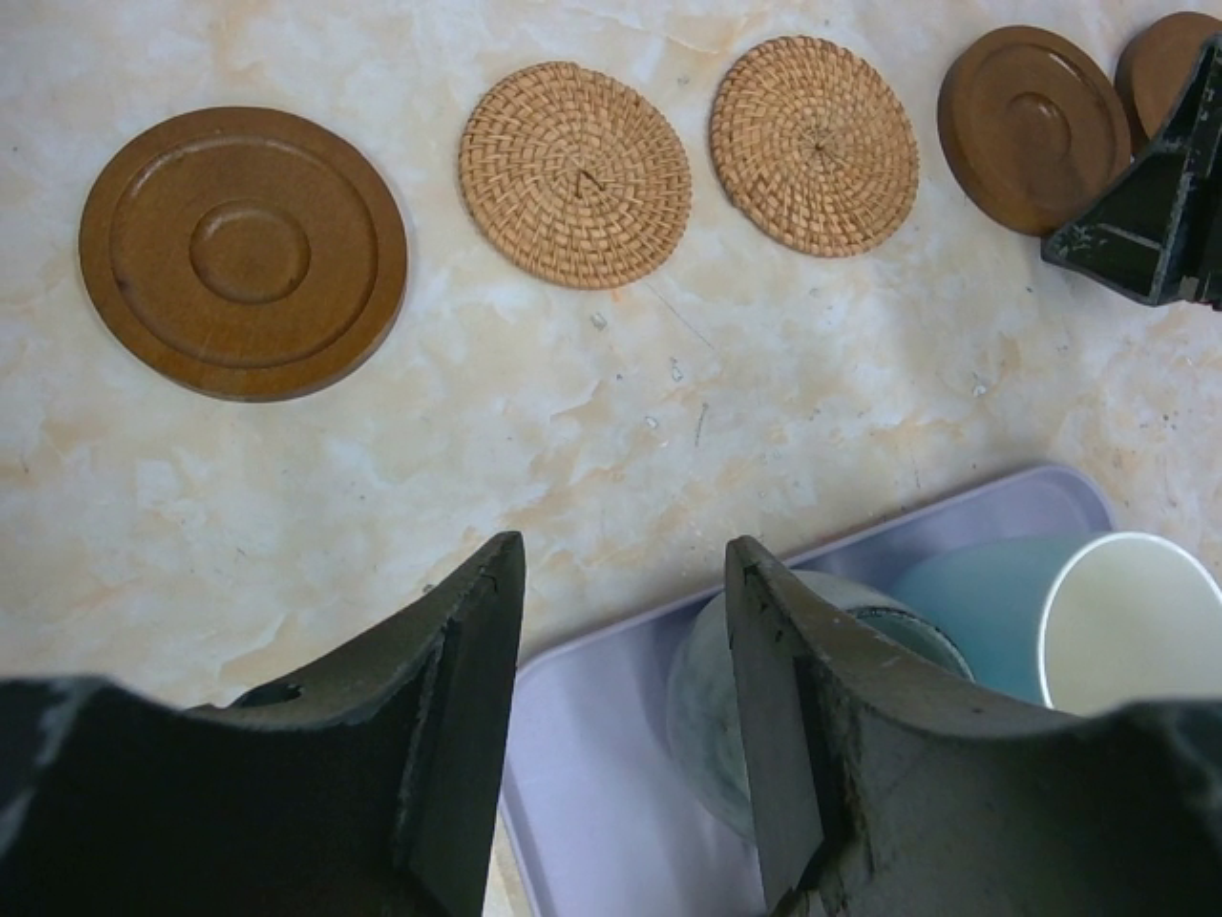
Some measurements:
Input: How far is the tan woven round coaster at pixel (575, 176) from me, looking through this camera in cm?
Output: Seen from the camera, the tan woven round coaster at pixel (575, 176) lies at a depth of 30.9cm.
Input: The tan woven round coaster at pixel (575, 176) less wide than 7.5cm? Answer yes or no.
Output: No.
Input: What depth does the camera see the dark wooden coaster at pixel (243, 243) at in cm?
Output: Measured from the camera, the dark wooden coaster at pixel (243, 243) is 27.2cm away.
